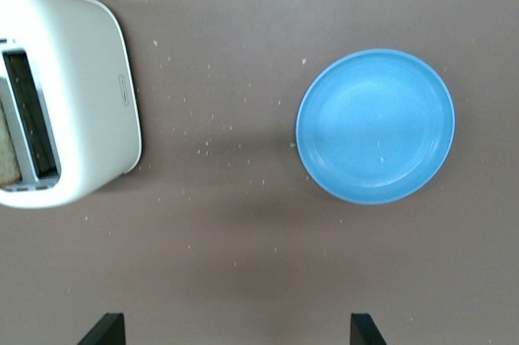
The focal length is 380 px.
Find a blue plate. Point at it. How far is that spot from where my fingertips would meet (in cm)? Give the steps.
Where the fingertips would meet: pixel (239, 321), depth ≈ 16.4 cm
Blue plate: pixel (375, 126), depth ≈ 50.1 cm
Forward = object depth - fingertip depth = 50.1 - 16.4 = 33.7 cm
Right of the fingertips ≈ 15.8 cm
Down from the fingertips ≈ -12.9 cm
Distance = sqrt(forward^2 + right^2 + down^2) = sqrt(33.7^2 + 15.8^2 + (-12.9)^2) = 39.4 cm
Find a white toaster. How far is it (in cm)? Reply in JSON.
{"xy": [83, 84], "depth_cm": 39.2}
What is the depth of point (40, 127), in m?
0.40
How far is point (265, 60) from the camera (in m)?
0.49
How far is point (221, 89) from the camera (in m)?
0.51
